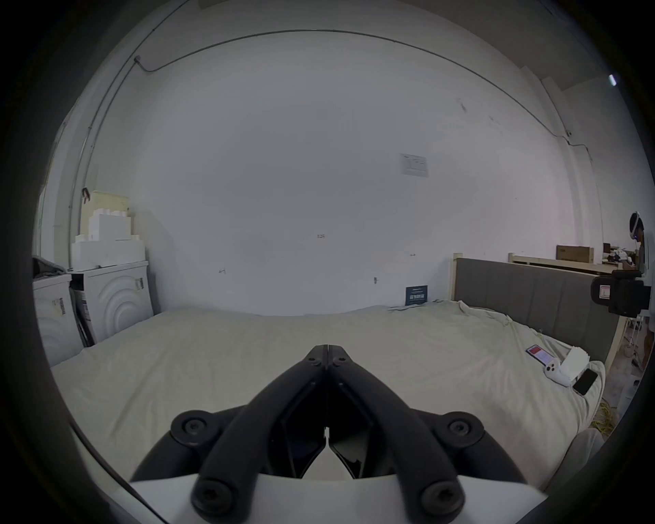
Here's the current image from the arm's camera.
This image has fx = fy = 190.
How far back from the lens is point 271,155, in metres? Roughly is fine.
1.08 m from the camera.
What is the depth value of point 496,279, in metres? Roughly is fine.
0.77 m, roughly.
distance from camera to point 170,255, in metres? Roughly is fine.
Roughly 1.07 m from the viewpoint.
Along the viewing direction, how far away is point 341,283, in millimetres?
Depth: 1179 mm.
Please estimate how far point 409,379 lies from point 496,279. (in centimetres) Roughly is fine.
Roughly 76 cm in a straight line.
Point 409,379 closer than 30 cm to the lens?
no
